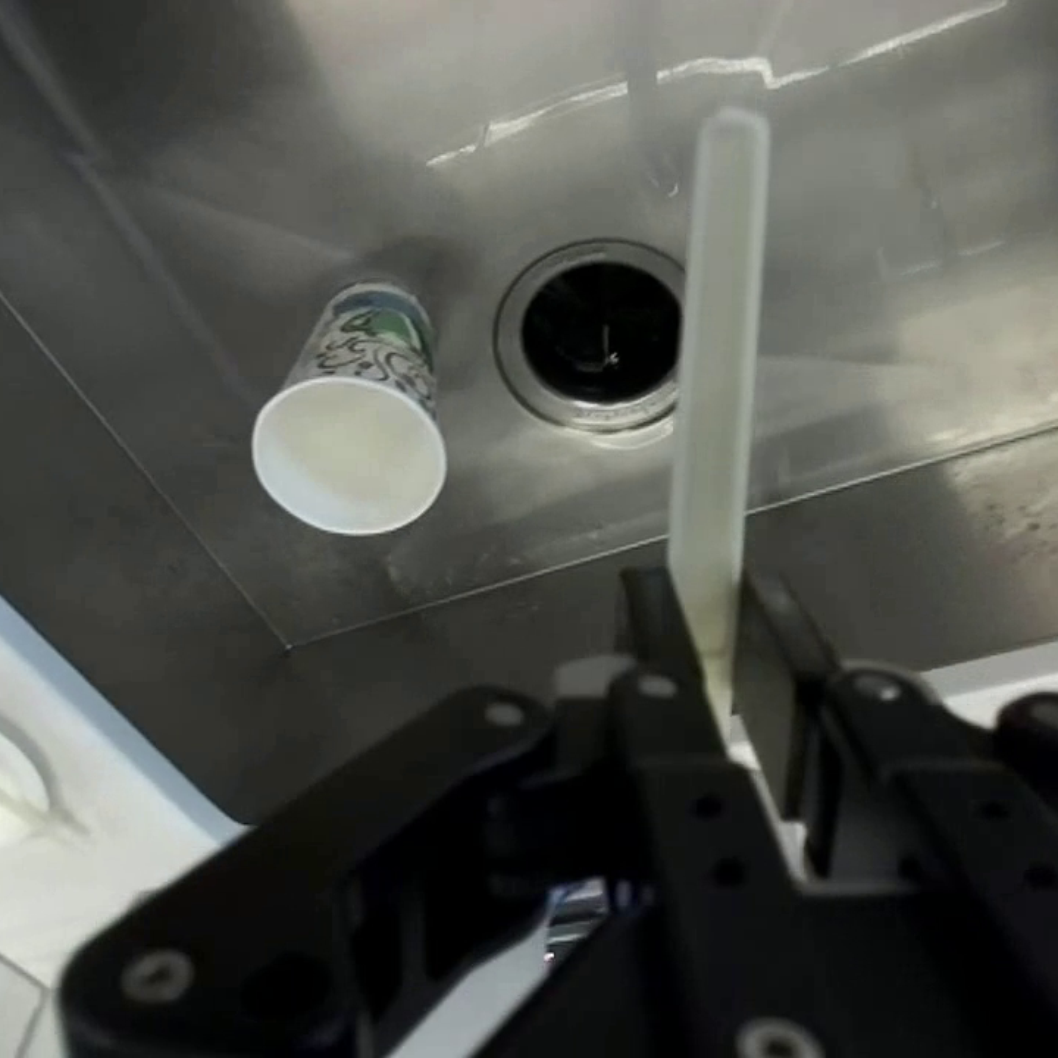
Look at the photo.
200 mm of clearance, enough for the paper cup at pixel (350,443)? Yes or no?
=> yes
